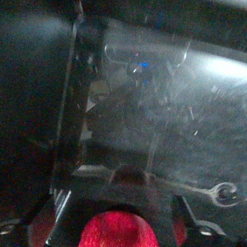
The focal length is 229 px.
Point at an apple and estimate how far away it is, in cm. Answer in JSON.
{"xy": [119, 240], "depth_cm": 16.9}
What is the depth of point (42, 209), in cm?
13.2
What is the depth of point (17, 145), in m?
0.139
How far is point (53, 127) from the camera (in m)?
0.184
